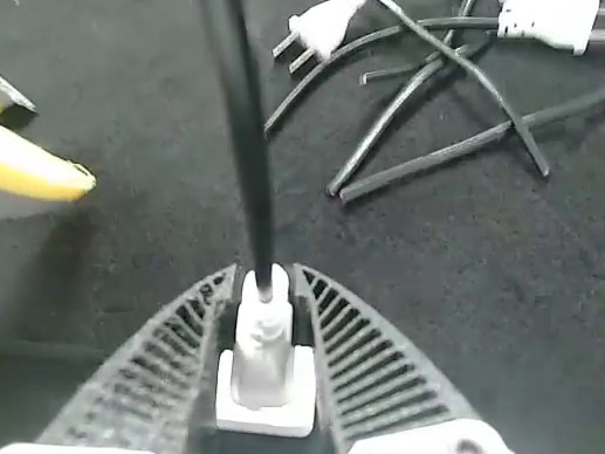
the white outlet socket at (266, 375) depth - 126 millimetres
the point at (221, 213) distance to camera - 201 millimetres
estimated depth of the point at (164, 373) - 94 millimetres
